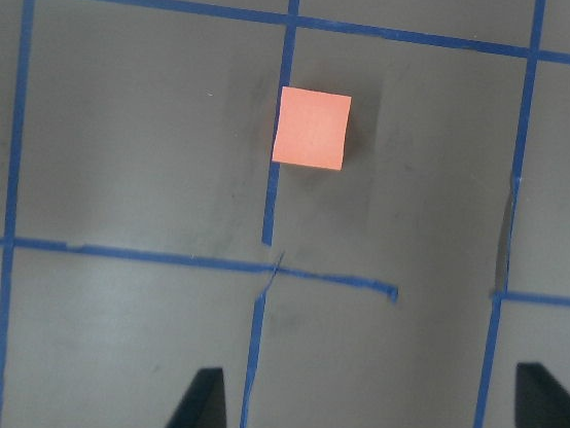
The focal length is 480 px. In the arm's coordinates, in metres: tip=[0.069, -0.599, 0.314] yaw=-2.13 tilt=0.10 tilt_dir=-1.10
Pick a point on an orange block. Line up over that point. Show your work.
Orange block: at (310, 139)
Going straight down, the gripper lands at: (328, 255)
Gap right in the picture ≈ -0.015 m
Gap up in the picture ≈ 0.107 m
Picture right, in the arm's axes = (cos(yaw), sin(yaw)) = (cos(-2.13), sin(-2.13)) = (-0.531, -0.848)
Picture up, in the arm's axes = (-sin(yaw), cos(yaw)) = (0.848, -0.531)
Move = gap right · picture right + gap up · picture up = -0.015 · (-0.531, -0.848) + 0.107 · (0.848, -0.531) = (0.099, -0.044) m
Goal = tip + move = (0.069, -0.599) + (0.099, -0.044) = (0.168, -0.643) m
Distance to move = √(0.099² + (-0.044)²) = 0.108 m
Lined up already (within 0.02 m)? 0.108 ≥ 0.02, so no
